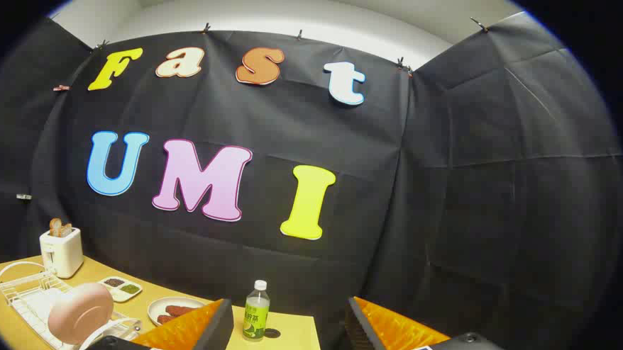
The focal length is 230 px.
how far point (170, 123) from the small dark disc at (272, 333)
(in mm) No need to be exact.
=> 952
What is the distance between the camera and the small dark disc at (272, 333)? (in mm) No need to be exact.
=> 479
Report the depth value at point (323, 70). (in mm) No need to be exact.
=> 1003
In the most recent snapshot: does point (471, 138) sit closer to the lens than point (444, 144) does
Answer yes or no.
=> Yes
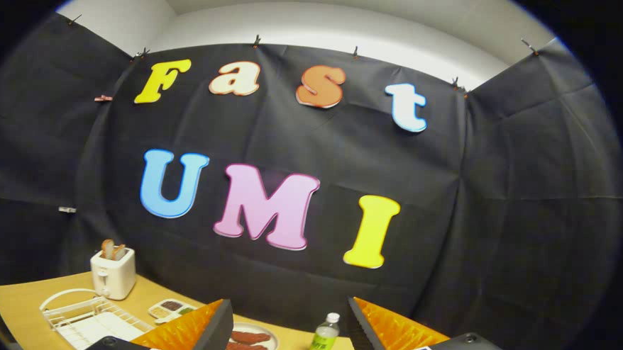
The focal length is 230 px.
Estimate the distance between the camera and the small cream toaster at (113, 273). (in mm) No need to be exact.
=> 464
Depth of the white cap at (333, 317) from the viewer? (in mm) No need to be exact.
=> 464
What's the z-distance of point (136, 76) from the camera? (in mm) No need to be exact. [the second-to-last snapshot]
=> 825
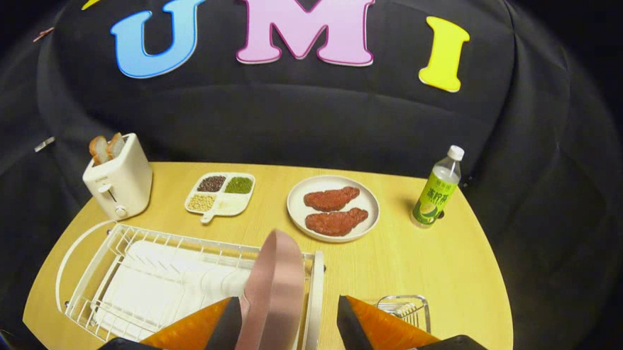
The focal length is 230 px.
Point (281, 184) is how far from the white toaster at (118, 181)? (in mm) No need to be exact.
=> 398
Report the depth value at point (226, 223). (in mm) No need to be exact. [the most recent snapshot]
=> 456
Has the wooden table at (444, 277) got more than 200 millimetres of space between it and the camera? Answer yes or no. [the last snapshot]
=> Yes
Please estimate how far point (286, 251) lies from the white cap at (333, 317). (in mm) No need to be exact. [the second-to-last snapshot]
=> 384
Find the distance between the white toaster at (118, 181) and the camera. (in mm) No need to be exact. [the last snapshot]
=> 378
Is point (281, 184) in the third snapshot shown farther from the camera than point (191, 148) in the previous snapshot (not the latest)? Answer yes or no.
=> No
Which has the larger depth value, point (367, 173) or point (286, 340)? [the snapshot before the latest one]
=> point (367, 173)
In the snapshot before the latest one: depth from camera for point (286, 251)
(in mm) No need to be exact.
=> 810
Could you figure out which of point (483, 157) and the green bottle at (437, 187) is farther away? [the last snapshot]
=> point (483, 157)
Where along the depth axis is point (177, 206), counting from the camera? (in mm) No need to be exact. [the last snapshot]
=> 491
